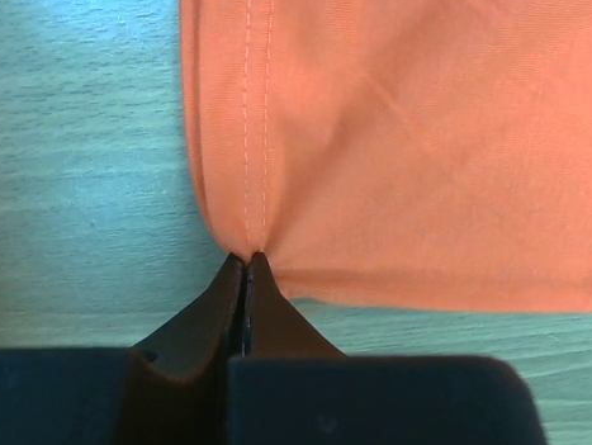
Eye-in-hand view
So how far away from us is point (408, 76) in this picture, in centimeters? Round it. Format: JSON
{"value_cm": 13}
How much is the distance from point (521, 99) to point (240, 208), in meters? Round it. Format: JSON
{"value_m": 0.08}
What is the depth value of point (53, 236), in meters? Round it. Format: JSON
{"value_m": 0.14}
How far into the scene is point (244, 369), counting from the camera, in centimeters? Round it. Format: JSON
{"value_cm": 3}
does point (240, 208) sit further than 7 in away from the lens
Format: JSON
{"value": false}
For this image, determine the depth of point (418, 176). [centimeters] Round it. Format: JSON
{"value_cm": 14}
